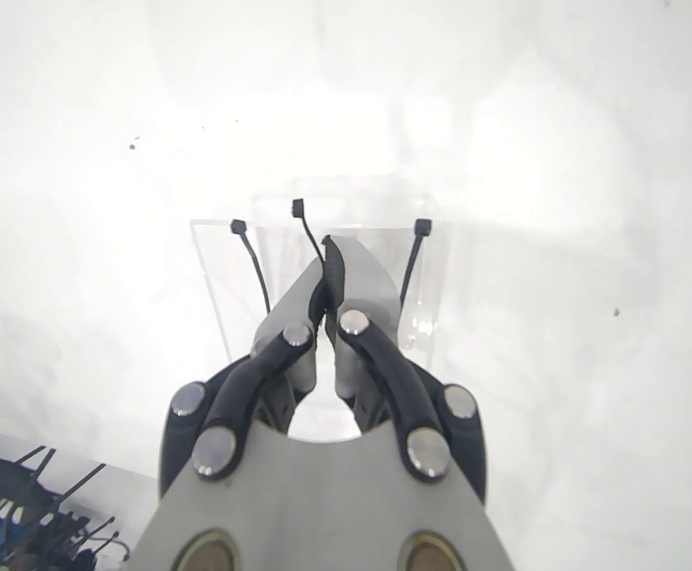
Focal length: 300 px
- please estimate depth for the spot at [632, 210]
Give it in centimeters.
- roughly 11.1cm
- i need the depth for the spot at [122, 205]
Give it in centimeters.
- roughly 14.7cm
- Along the viewing direction, how far away is the spot at [349, 137] in centimeters?
- roughly 11.1cm
